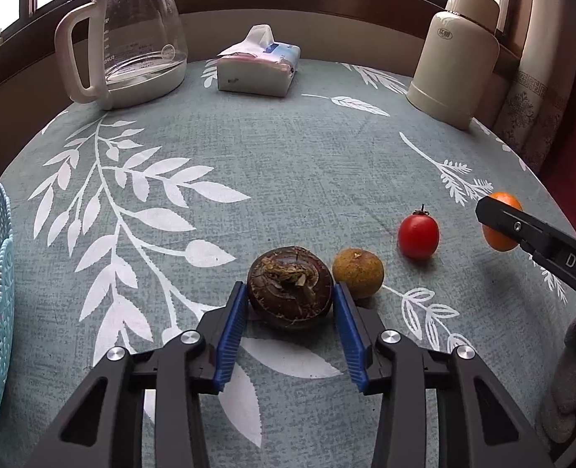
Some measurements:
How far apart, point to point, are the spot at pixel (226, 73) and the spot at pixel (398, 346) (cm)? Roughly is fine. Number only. 33
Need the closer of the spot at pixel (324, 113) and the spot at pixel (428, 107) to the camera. spot at pixel (324, 113)
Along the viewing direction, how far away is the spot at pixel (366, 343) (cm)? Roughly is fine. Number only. 7
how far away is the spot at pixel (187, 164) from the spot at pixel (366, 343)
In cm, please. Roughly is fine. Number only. 18
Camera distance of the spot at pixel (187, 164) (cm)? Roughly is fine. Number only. 19
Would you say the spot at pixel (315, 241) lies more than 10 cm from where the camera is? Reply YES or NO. YES
